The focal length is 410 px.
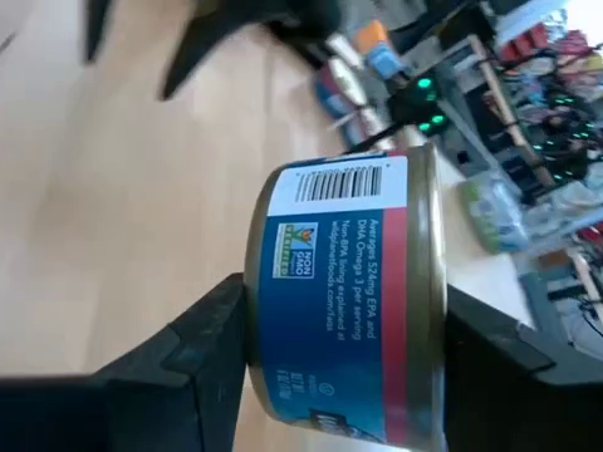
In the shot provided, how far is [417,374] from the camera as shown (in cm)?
8.2

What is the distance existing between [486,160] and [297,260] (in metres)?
3.448

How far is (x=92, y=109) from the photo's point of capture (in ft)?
0.989

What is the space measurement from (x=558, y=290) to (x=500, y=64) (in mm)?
2006

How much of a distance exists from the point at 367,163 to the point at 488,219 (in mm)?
324

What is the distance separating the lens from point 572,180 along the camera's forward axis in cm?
334.8

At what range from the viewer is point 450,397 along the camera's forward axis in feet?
0.267

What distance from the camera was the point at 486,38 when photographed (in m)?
3.443

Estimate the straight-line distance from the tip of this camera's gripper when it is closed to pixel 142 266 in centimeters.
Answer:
20.9

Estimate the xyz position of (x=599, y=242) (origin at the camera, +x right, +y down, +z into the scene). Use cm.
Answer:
(279.2, 16.0, 391.3)

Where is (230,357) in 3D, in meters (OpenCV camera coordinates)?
(-0.014, 0.026, 0.079)

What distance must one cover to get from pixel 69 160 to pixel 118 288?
0.310ft

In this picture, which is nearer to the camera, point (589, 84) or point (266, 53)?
point (266, 53)

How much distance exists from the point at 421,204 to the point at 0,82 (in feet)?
0.956

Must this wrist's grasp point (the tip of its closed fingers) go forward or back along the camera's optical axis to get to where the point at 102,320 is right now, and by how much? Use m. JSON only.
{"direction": "forward", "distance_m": 0.137}

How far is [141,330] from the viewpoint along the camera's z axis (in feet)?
0.862

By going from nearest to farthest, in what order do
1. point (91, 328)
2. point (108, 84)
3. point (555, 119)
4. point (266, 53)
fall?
point (91, 328), point (108, 84), point (266, 53), point (555, 119)

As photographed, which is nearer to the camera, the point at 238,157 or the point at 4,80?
the point at 4,80

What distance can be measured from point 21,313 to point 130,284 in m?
0.067

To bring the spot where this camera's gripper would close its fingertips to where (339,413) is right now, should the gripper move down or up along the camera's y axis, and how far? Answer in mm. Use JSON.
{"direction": "down", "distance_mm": 23}

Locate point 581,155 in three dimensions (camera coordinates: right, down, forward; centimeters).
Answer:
(214.5, -54.4, 320.5)

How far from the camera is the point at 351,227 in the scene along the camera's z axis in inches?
3.44

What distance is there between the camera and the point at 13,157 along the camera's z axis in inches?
9.55

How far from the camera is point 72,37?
0.313 m

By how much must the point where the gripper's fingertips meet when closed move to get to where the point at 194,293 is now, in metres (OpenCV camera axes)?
(-0.088, 0.032, 0.198)

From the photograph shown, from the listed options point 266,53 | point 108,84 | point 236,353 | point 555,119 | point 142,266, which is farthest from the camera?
point 555,119
